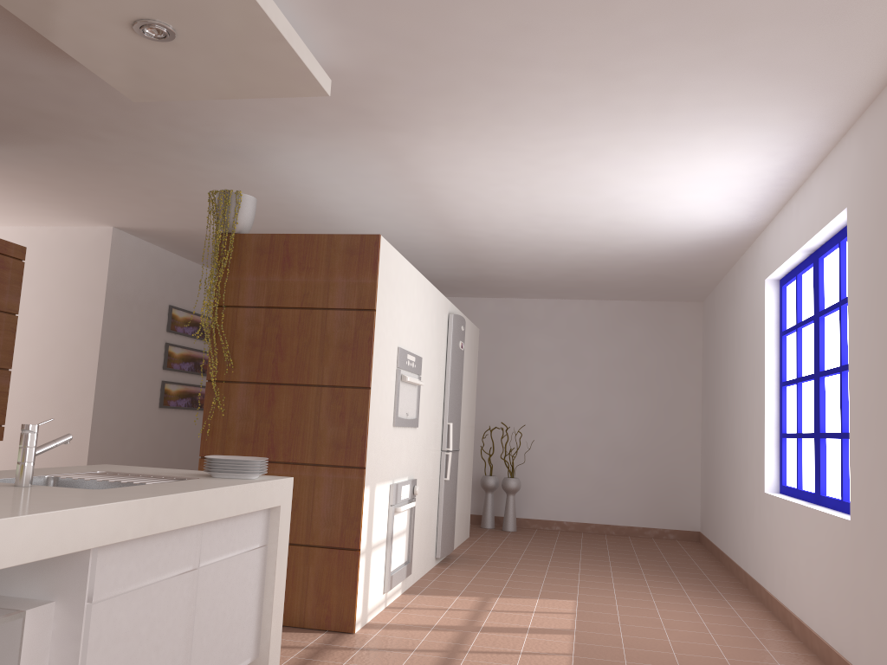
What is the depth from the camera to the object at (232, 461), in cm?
286.3
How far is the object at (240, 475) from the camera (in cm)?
285.8
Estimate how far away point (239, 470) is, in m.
2.850
